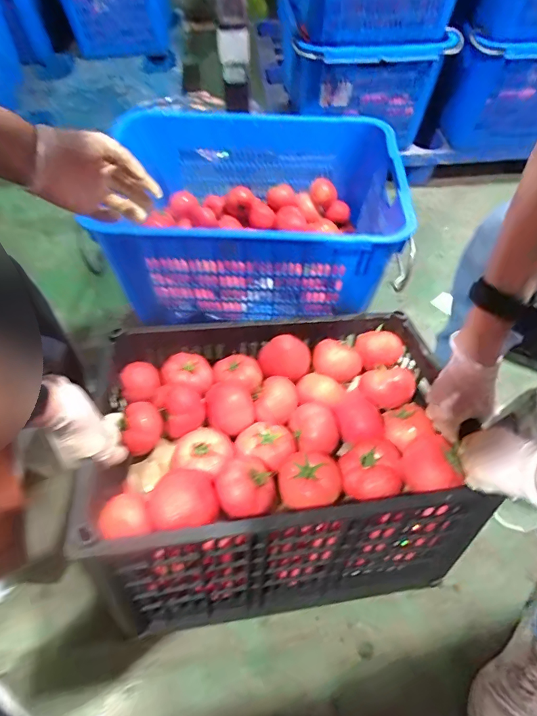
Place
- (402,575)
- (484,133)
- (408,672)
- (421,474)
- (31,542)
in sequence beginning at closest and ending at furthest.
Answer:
(421,474)
(402,575)
(408,672)
(31,542)
(484,133)

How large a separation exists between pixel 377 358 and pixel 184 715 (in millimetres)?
697

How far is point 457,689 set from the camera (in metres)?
0.76

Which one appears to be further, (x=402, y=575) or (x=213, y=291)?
(x=213, y=291)

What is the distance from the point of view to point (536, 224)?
1.301 ft

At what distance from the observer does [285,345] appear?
2.327ft

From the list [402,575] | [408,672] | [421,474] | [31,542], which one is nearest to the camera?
[421,474]

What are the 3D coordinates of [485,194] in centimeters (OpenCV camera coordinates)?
(62.6, -47.3, 121.2)

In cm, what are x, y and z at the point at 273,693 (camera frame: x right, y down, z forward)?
(0.9, 59.5, 74.6)

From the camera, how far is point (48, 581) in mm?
828

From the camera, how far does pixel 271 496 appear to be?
529mm

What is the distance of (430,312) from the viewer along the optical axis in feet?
3.89

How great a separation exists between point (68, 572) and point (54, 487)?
0.584 feet

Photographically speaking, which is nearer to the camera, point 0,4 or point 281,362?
point 281,362

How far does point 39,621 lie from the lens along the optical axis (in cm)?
78.8

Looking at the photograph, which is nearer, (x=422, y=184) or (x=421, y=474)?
(x=421, y=474)

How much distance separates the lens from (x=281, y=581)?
0.61 m

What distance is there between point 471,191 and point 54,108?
137.5 cm

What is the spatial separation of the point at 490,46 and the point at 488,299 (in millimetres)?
1036

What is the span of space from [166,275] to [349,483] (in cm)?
57.5

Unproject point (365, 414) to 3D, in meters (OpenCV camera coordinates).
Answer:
(0.142, 0.083, 0.611)

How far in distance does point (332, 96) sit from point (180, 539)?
113.1 cm

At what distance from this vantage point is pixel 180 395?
0.61 meters
